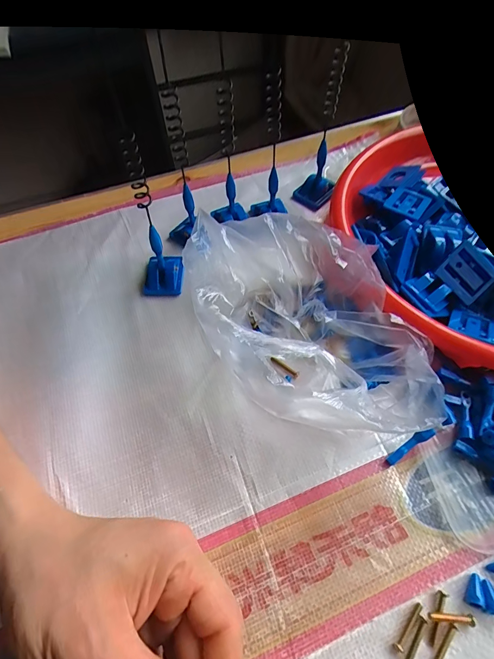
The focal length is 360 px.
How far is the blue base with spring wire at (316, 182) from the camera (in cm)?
34.7
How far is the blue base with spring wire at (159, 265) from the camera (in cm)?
28.9
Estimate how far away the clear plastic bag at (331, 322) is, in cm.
27.3
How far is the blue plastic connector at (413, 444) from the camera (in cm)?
24.9
